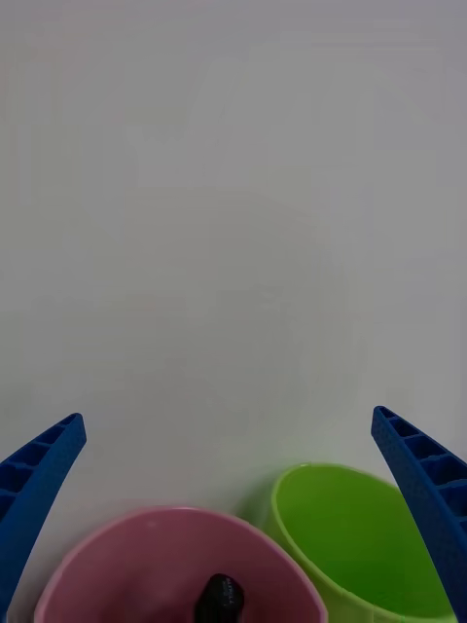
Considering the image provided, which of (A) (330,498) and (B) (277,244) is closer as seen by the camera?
(B) (277,244)

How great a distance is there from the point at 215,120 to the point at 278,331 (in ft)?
0.541

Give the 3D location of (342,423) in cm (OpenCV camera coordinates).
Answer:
(11.8, 11.8, 40.7)

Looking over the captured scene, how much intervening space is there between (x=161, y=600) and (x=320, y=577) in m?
0.118

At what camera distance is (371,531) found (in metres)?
0.374

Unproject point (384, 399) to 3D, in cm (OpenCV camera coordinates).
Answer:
(17.7, 10.0, 44.1)

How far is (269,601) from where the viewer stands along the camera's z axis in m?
0.261

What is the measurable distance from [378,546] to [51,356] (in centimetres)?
34.8

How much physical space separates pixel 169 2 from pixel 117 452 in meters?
0.296

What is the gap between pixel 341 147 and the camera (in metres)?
0.324

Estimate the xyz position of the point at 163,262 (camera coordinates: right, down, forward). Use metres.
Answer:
(-0.045, -0.034, 0.255)

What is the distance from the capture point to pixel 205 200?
10.44 inches

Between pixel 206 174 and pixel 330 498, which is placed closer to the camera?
pixel 206 174

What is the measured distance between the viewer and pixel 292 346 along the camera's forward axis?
0.329 meters

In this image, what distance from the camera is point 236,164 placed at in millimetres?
275

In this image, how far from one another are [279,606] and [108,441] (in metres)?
0.160

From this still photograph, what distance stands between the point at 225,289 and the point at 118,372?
0.310 ft

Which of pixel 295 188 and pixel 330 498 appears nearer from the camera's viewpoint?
pixel 295 188

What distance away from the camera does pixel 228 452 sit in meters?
0.323

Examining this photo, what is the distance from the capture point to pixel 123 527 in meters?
0.262

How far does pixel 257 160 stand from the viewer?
11.14 inches
